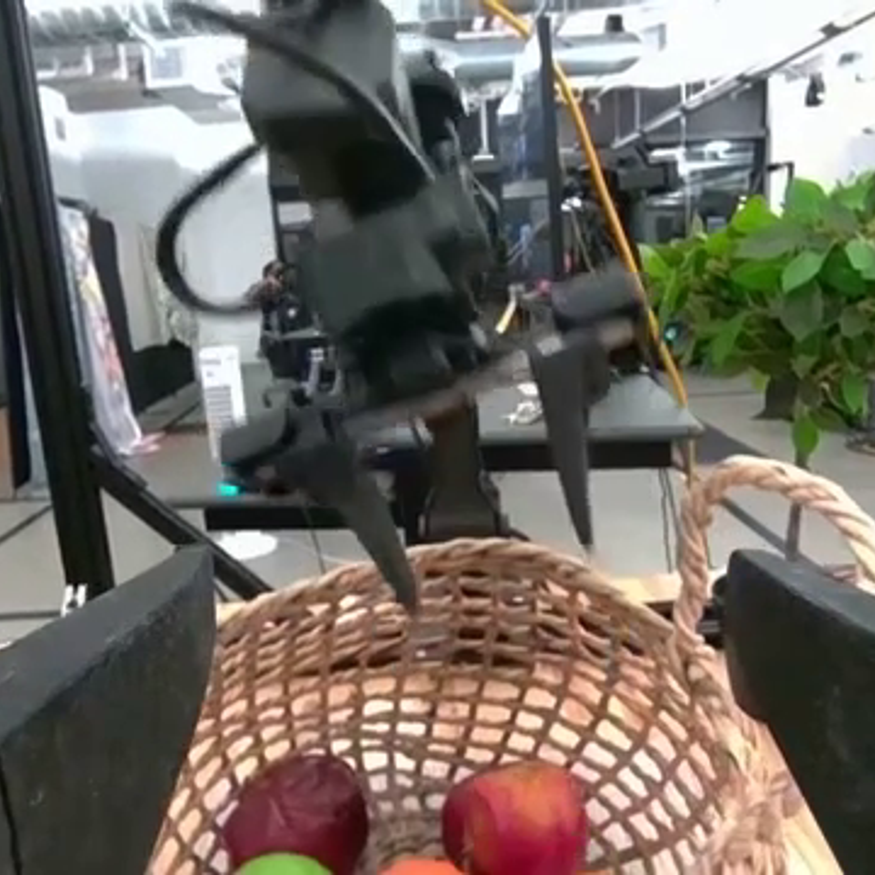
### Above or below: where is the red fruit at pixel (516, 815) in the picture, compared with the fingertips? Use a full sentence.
The red fruit at pixel (516, 815) appears below the fingertips in the picture.

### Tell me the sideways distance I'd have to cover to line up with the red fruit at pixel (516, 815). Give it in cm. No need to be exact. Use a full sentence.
To line the gripper up with the red fruit at pixel (516, 815), it needs to move 5 cm to the right.

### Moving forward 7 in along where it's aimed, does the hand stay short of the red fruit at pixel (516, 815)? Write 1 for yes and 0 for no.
1

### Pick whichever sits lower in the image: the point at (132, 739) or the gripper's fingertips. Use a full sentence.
The point at (132, 739) is lower in the image.

